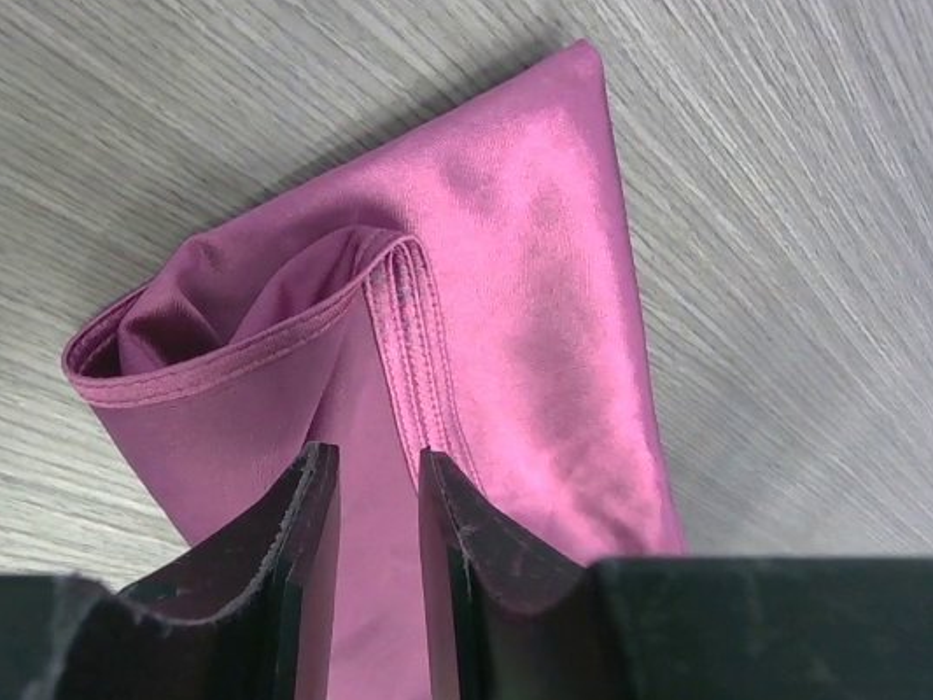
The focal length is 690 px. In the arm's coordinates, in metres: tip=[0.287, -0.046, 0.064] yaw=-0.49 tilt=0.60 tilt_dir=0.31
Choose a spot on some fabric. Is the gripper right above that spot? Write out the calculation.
Fabric: pixel (434, 294)
Going straight down, the gripper lands at: (320, 394)
Error right in the picture ≈ 0.041 m
Error up in the picture ≈ 0.017 m
Picture right, in the arm's axes = (cos(yaw), sin(yaw)) = (cos(-0.49), sin(-0.49)) = (0.882, -0.471)
Picture up, in the arm's axes = (-sin(yaw), cos(yaw)) = (0.471, 0.882)
Move = error right · picture right + error up · picture up = 0.041 · (0.882, -0.471) + 0.017 · (0.471, 0.882) = (0.044, -0.004) m
Goal = tip + move = (0.287, -0.046) + (0.044, -0.004) = (0.331, -0.050) m
Distance to move = √(0.044² + (-0.004)²) = 0.044 m
Lined up (within 0.02 m)? 0.044 ≥ 0.02, so no
